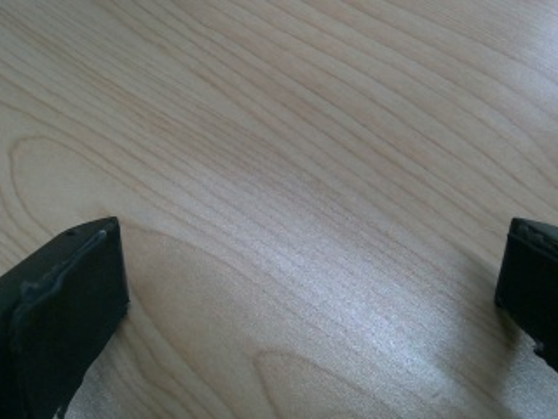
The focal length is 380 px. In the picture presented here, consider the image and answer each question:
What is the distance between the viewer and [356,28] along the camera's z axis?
142mm

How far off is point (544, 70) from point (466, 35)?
3.0cm

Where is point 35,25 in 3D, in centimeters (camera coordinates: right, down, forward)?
(-9.2, -6.9, 14.1)

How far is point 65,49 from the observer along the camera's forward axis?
0.136 metres

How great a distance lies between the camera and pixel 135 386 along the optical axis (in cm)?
9.0

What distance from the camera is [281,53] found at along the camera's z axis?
0.445 ft

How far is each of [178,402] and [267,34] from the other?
4.85 inches

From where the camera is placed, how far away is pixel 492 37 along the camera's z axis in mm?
140

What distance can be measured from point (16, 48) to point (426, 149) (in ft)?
0.485

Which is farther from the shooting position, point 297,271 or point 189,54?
point 189,54

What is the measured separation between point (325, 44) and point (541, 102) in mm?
76

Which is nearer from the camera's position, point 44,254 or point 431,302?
point 44,254

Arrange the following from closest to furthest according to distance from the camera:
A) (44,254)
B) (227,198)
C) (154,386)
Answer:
(44,254) → (154,386) → (227,198)

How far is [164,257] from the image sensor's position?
0.338 ft

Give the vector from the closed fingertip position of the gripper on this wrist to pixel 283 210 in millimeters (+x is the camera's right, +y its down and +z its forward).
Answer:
(-7, -6, -3)

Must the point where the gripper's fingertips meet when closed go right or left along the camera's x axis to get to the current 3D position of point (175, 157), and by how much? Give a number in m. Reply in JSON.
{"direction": "left", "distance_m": 0.040}

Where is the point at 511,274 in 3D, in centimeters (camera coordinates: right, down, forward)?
(4.9, 1.4, 7.9)

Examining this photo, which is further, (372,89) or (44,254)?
(372,89)

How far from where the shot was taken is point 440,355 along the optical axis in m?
0.093

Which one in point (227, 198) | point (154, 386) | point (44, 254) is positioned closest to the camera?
point (44, 254)

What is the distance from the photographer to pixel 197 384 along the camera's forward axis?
0.296 ft

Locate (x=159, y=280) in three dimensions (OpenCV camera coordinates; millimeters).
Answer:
(-32, 19, 101)

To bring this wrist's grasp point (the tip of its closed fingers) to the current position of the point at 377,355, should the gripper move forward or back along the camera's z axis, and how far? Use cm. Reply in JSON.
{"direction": "back", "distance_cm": 1.9}

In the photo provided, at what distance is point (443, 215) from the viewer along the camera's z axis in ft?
0.358

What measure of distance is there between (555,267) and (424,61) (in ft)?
0.303

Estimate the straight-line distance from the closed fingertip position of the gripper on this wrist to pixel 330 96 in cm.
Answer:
4.8

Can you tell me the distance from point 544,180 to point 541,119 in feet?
0.077
